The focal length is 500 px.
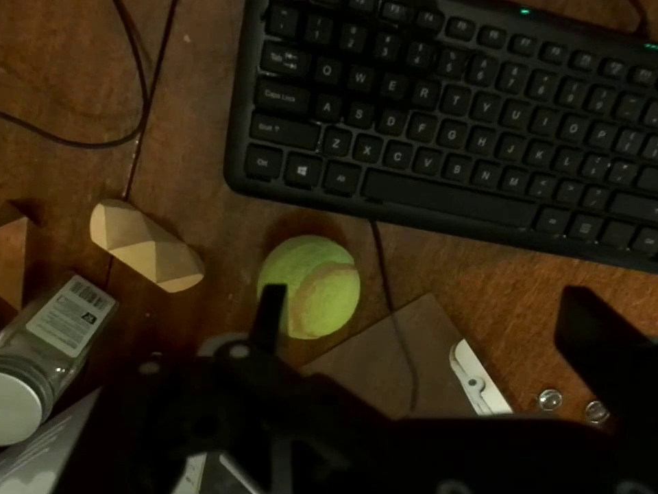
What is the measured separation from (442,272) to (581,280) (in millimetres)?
103

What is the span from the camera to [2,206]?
1.016ft

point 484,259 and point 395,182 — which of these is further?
point 484,259

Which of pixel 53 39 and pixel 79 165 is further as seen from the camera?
pixel 79 165

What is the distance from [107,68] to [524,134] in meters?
0.25

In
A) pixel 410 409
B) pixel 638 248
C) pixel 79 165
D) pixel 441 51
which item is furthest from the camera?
pixel 410 409

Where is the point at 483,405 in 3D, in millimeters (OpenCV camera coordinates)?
(112, 116, 366)

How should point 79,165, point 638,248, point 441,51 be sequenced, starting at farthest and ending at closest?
point 638,248
point 79,165
point 441,51

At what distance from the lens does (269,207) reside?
32.6 cm

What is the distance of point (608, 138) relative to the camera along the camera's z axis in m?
0.31

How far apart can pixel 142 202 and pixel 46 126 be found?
0.224 ft

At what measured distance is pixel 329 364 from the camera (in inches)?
14.39

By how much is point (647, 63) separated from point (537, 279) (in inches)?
5.91

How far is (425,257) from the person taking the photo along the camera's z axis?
347 millimetres

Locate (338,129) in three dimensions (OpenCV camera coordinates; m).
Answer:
(0.005, -0.068, 0.293)

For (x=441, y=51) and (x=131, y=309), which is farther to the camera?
(x=131, y=309)

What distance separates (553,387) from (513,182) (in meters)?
0.18

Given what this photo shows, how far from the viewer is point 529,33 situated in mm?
282

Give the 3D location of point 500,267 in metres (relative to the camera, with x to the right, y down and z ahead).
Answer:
(0.120, 0.015, 0.354)

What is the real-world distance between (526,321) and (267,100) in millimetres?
243

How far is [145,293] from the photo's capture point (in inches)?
13.34

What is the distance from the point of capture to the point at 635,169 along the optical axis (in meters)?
0.32

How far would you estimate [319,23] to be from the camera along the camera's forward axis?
0.27 metres
